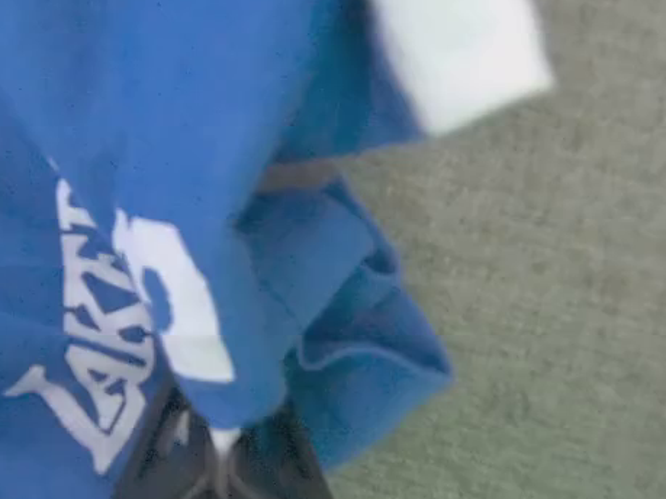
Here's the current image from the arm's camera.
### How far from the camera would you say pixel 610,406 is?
4.3in.

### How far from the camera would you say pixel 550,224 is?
4.2in.

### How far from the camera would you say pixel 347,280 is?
3.8in.

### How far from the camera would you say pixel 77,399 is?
4.0in.

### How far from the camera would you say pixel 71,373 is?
4.0in.

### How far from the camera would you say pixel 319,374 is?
3.9in.

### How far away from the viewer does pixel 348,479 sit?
4.2in.

